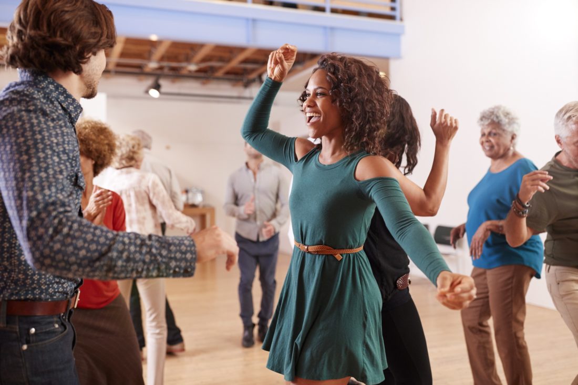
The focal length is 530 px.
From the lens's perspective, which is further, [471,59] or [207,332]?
[471,59]

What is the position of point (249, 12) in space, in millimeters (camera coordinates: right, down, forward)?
(-509, -2305, 6797)

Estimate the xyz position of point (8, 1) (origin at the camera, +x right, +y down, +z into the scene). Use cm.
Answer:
(-312, -212, 589)

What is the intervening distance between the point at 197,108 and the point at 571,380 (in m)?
10.0

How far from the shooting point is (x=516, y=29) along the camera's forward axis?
5449 mm

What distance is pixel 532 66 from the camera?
532cm

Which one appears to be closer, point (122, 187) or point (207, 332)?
point (122, 187)

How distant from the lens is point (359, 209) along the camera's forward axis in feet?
5.43

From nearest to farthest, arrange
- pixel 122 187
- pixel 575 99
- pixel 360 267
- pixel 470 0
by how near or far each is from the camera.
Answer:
pixel 360 267
pixel 122 187
pixel 575 99
pixel 470 0

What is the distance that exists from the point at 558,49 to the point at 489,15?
3.10 ft

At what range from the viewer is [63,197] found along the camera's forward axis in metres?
1.10

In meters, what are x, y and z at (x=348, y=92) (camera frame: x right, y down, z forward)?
(0.20, -0.33, 1.75)

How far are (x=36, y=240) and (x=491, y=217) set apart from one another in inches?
101

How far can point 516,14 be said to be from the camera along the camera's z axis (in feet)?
17.8

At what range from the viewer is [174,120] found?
1185 centimetres

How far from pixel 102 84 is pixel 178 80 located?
163 centimetres

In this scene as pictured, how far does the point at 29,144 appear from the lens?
1.09 meters

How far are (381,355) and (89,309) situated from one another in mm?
1322

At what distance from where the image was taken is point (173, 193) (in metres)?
4.72

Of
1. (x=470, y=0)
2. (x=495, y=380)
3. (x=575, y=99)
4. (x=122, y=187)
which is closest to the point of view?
(x=495, y=380)

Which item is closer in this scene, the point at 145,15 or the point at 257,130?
the point at 257,130

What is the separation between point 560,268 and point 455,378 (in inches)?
57.6

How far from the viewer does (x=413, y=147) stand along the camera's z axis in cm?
226
